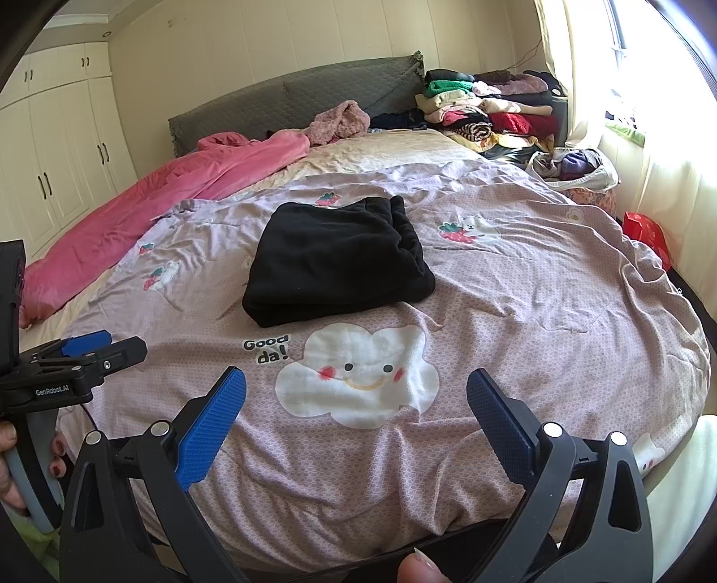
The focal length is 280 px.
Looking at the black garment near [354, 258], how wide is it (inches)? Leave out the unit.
7
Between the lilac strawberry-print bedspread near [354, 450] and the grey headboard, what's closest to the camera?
lilac strawberry-print bedspread
